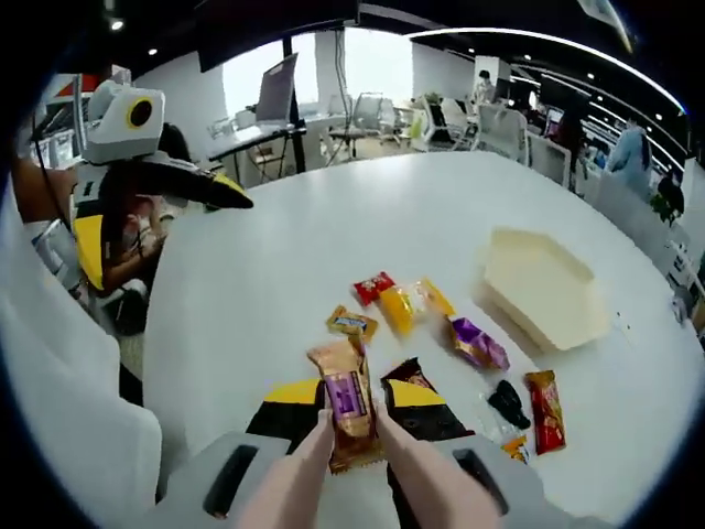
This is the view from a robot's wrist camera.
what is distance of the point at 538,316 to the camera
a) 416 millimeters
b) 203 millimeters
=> b) 203 millimeters
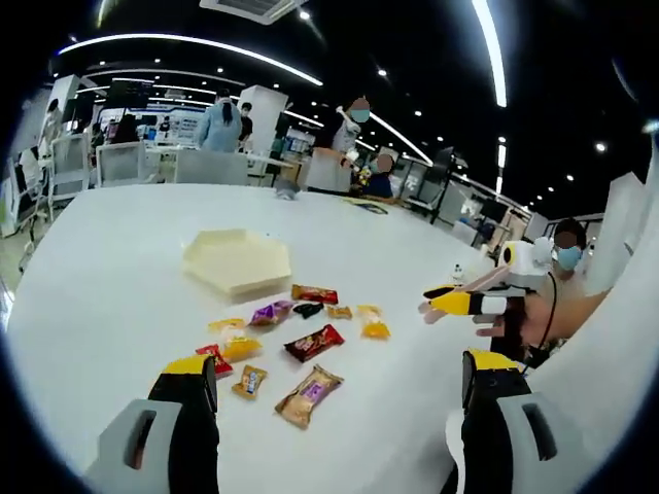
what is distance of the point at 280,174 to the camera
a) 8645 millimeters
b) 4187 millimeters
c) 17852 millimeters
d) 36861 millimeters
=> b) 4187 millimeters
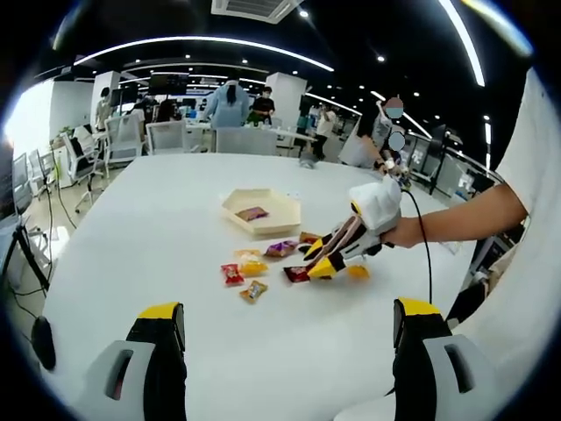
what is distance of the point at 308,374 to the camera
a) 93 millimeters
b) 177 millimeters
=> b) 177 millimeters
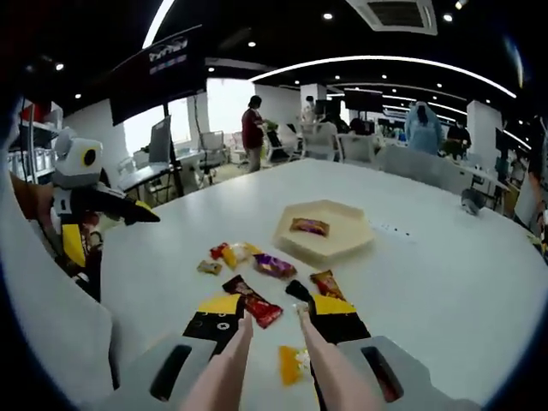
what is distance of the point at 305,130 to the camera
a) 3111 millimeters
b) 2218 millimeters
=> b) 2218 millimeters
